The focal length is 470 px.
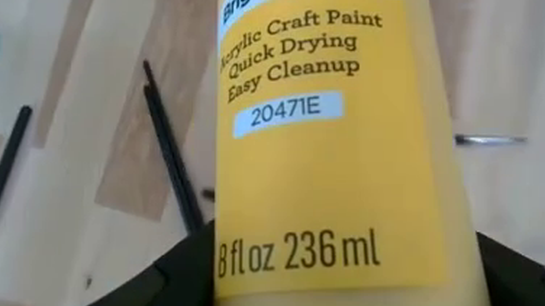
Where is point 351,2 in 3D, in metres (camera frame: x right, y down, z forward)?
(0.014, -0.026, 0.081)

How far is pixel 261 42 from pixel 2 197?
11.63 inches

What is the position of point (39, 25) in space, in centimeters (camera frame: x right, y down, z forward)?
(-16.0, -8.8, 32.8)

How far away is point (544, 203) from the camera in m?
0.298

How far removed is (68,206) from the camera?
31.2 centimetres

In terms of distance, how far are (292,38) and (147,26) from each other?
269mm

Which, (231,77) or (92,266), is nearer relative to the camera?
(231,77)

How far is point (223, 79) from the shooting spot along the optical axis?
0.090 meters

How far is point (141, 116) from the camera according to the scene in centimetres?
31.7

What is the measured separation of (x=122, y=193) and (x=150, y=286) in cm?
25.7

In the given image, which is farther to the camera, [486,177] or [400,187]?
[486,177]

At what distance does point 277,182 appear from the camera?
0.072m

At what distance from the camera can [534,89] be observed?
30.7 cm

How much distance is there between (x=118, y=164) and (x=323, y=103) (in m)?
0.265

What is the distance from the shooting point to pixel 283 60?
0.258 feet

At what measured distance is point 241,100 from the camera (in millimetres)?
82

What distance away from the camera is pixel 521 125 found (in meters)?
0.304

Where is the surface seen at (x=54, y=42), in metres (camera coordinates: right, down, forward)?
(-0.149, -0.076, 0.326)

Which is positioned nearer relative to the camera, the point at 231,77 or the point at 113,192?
the point at 231,77

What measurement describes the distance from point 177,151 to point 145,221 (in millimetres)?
49
